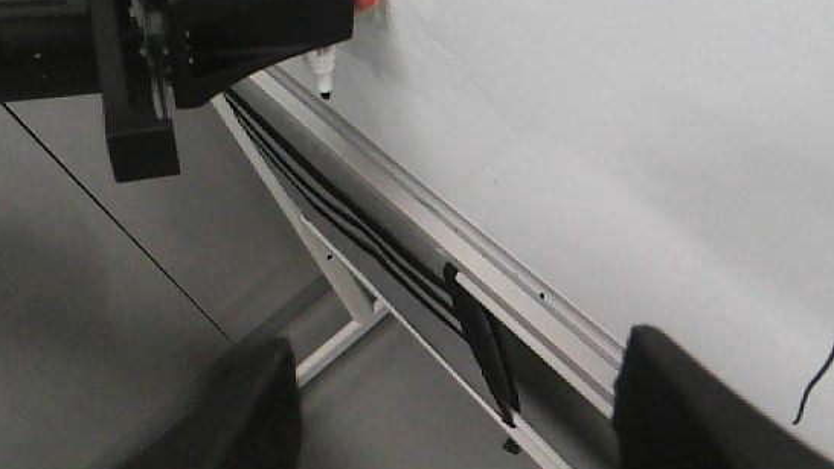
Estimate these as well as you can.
Q: I need to know whether the whiteboard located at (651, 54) is less than 20 centimetres from the hand's fingertips.
A) Yes
B) No
A: A
